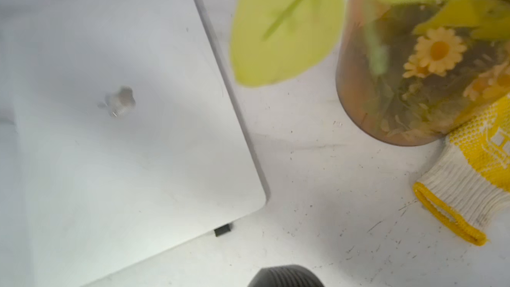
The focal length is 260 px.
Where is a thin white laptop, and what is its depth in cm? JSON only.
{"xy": [138, 165], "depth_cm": 25.3}
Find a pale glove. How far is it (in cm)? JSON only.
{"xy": [508, 156], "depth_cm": 25.9}
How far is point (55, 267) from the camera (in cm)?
23.4
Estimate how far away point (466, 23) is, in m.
0.13
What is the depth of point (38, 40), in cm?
29.0
